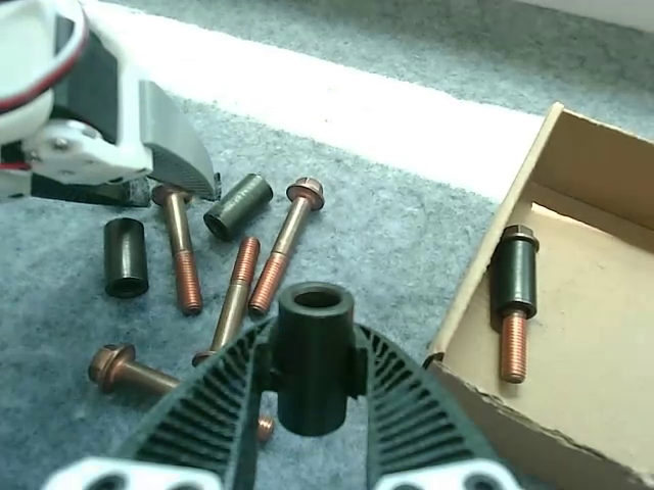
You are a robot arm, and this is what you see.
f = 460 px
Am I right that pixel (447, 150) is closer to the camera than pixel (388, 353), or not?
No

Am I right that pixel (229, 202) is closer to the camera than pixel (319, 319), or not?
No

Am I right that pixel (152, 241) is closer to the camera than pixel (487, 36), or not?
Yes

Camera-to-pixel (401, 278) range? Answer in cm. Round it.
22 cm

